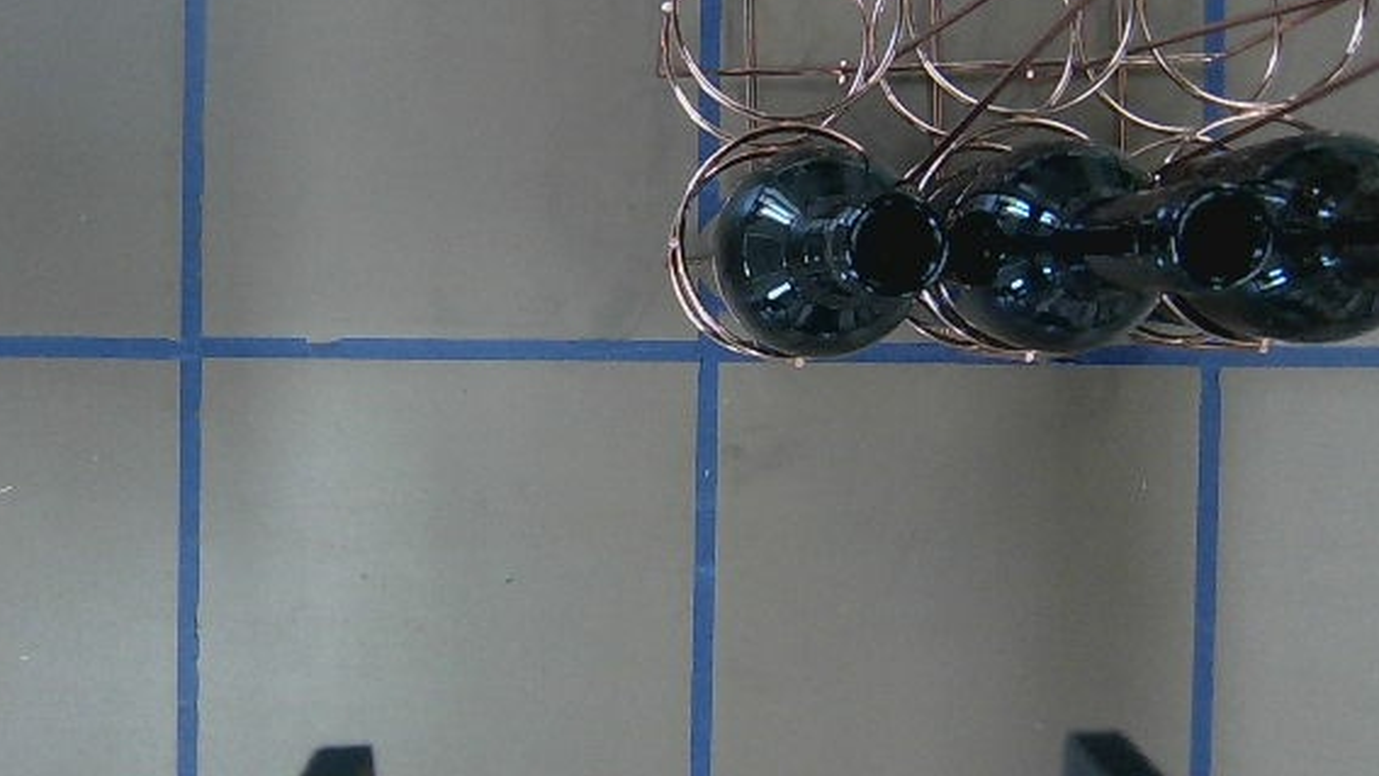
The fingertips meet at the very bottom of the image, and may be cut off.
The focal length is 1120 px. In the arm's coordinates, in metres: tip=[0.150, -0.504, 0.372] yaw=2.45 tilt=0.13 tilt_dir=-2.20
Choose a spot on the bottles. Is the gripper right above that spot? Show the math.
Bottles: pixel (803, 251)
Going straight down, the gripper lands at: (664, 501)
Error right in the picture: about 0.041 m
Error up in the picture: about 0.095 m
Picture right, in the arm's axes = (cos(yaw), sin(yaw)) = (cos(2.45), sin(2.45)) = (-0.770, 0.638)
Picture up, in the arm's axes = (-sin(yaw), cos(yaw)) = (-0.638, -0.770)
Move = error right * picture right + error up * picture up = 0.041 * (-0.770, 0.638) + 0.095 * (-0.638, -0.770) = (-0.092, -0.047) m
Goal = tip + move = (0.150, -0.504) + (-0.092, -0.047) = (0.058, -0.551) m
Length of the move = sqrt((-0.092)^2 + (-0.047)^2) = 0.103 m
Lined up (within 0.02 m)? 0.103 >= 0.02, so no
